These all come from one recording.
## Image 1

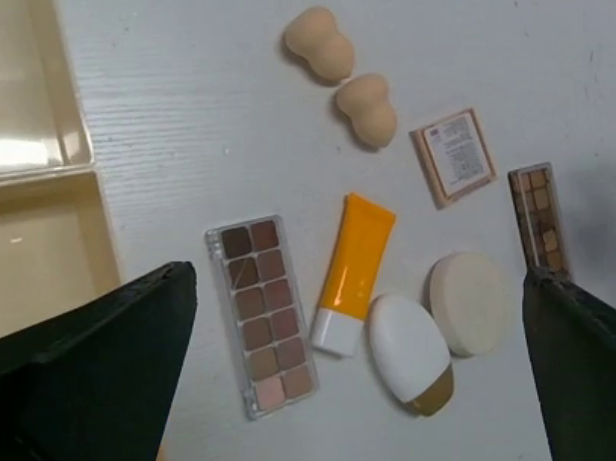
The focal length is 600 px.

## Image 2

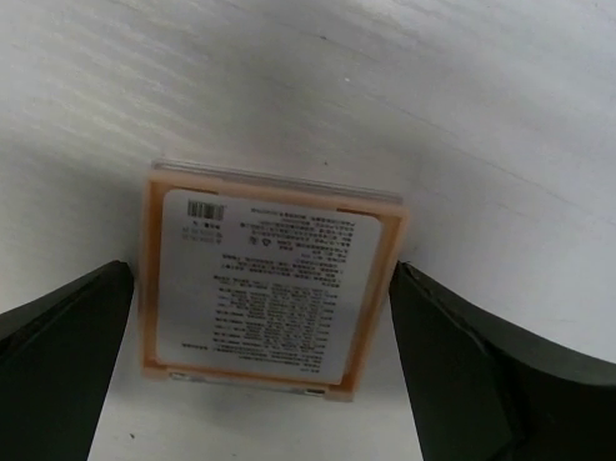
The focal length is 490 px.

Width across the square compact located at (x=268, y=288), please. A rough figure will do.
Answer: About 0.07 meters, judging by the image.
